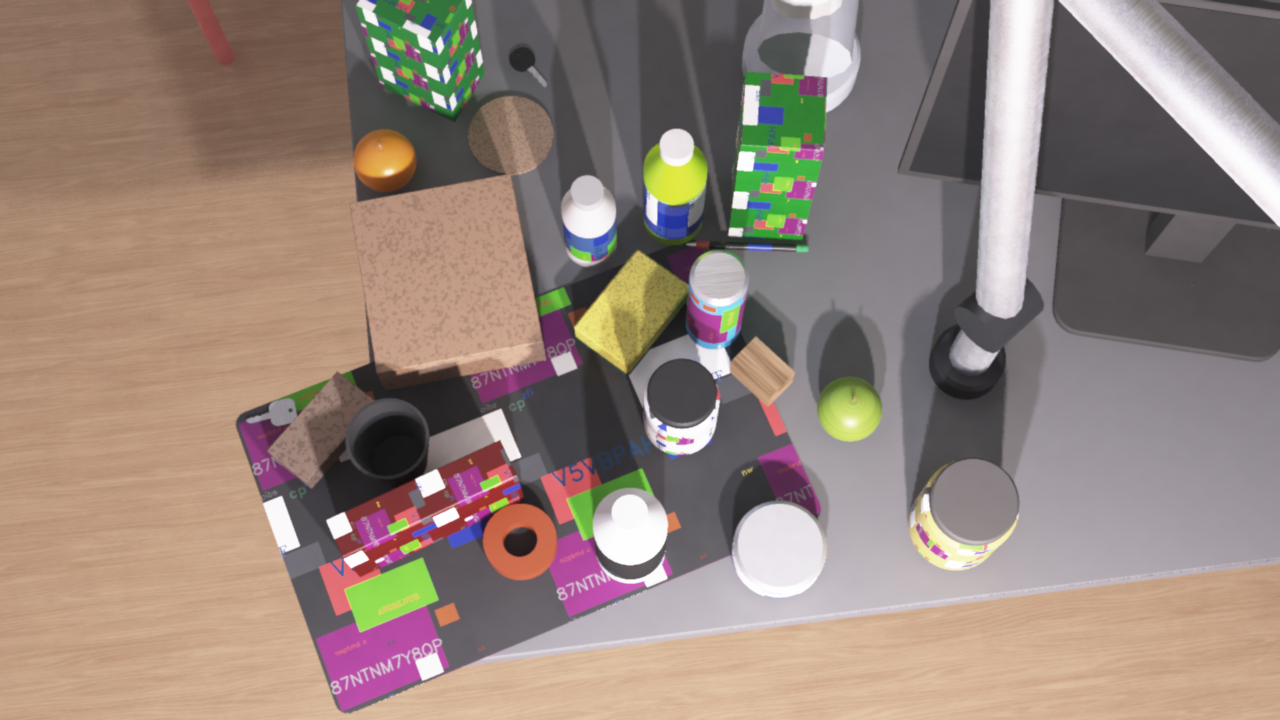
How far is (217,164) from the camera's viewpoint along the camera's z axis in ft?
8.460

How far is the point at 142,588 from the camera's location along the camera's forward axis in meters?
2.378

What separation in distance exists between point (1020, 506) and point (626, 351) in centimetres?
39.6

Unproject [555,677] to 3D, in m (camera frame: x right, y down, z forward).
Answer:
(-0.118, 0.443, 2.341)

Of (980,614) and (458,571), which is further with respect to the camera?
(980,614)

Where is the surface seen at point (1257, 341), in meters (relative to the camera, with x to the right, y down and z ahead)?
(0.591, -0.018, 1.605)

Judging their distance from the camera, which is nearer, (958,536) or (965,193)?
(958,536)

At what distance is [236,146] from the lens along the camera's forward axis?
2.588 m

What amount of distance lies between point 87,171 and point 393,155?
114.1 centimetres

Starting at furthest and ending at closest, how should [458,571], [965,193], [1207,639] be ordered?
[1207,639] > [965,193] > [458,571]

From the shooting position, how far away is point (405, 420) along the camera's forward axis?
60.81 inches

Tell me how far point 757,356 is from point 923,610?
3.018 feet

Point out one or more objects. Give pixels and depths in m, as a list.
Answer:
- sponge [632, 312]: 1.588 m
- block [761, 371]: 1.569 m

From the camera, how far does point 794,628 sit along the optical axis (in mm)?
2362

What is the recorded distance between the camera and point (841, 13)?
5.109 feet

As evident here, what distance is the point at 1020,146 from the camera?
1.199m

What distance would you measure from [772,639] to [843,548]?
0.833m

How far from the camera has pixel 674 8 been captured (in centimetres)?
172.5
